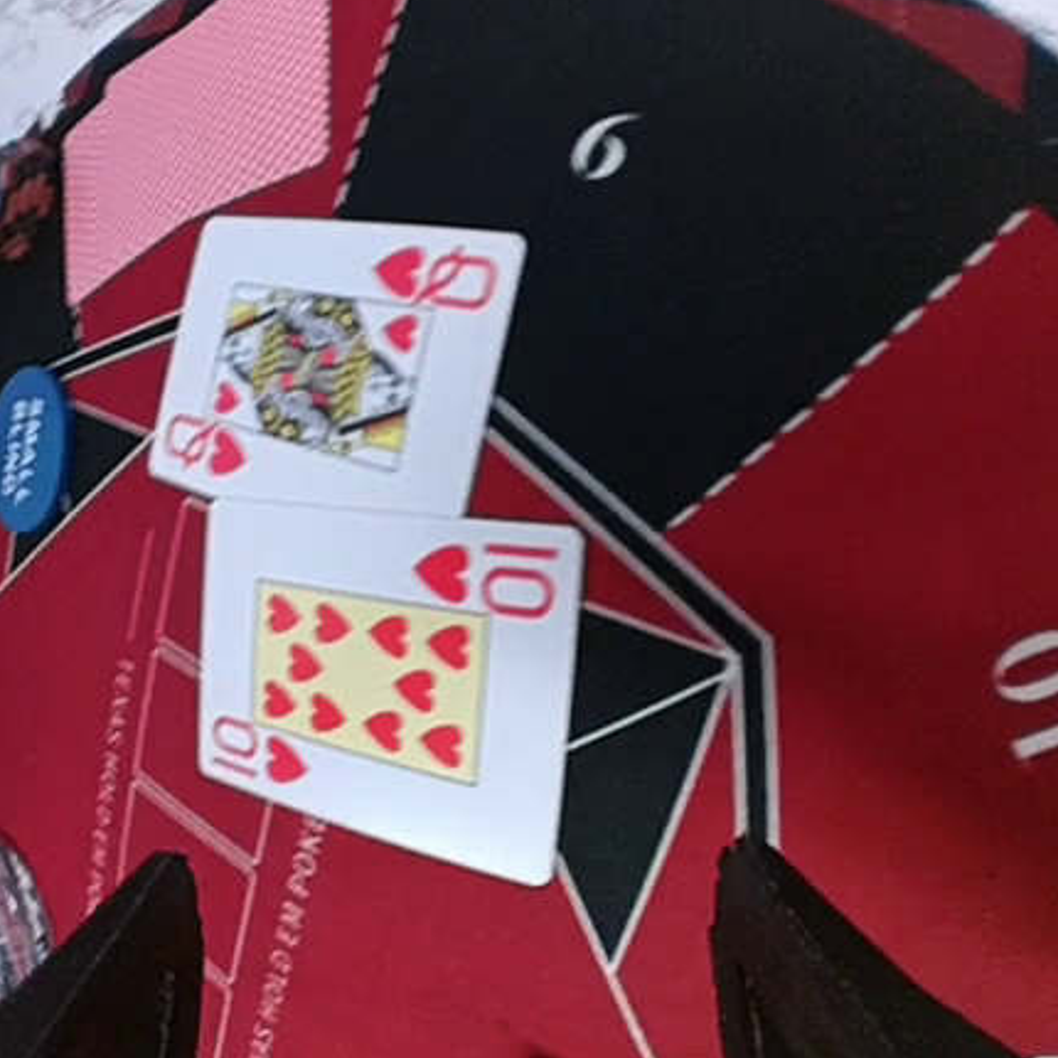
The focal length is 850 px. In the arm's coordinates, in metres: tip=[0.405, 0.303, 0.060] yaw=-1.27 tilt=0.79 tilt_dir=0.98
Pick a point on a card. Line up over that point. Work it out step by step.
Card: pixel (385, 650)
Where the gripper would land: (603, 808)
Error right in the picture ≈ -0.043 m
Error up in the picture ≈ 0.026 m
Picture right, in the arm's axes = (cos(yaw), sin(yaw)) = (cos(-1.27), sin(-1.27)) = (0.296, -0.955)
Picture up, in the arm's axes = (-sin(yaw), cos(yaw)) = (0.955, 0.296)
Move = error right · picture right + error up · picture up = -0.043 · (0.296, -0.955) + 0.026 · (0.955, 0.296) = (0.012, 0.049) m
New position = tip + move = (0.405, 0.303) + (0.012, 0.049) = (0.417, 0.352) m
Length of the move = √(0.012² + 0.049²) = 0.050 m
Already lined up (within 0.02 m)? 0.050 ≥ 0.02, so no
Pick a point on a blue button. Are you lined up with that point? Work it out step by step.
Blue button: pixel (30, 424)
Where the gripper would land: (603, 808)
Error right in the picture ≈ -0.167 m
Error up in the picture ≈ 0.082 m
Picture right, in the arm's axes = (cos(yaw), sin(yaw)) = (cos(-1.27), sin(-1.27)) = (0.296, -0.955)
Picture up, in the arm's axes = (-sin(yaw), cos(yaw)) = (0.955, 0.296)
Move = error right · picture right + error up · picture up = -0.167 · (0.296, -0.955) + 0.082 · (0.955, 0.296) = (0.029, 0.184) m
New position = tip + move = (0.405, 0.303) + (0.029, 0.184) = (0.434, 0.487) m
Length of the move = √(0.029² + 0.184²) = 0.186 m
Lined up (within 0.02 m)? 0.186 ≥ 0.02, so no
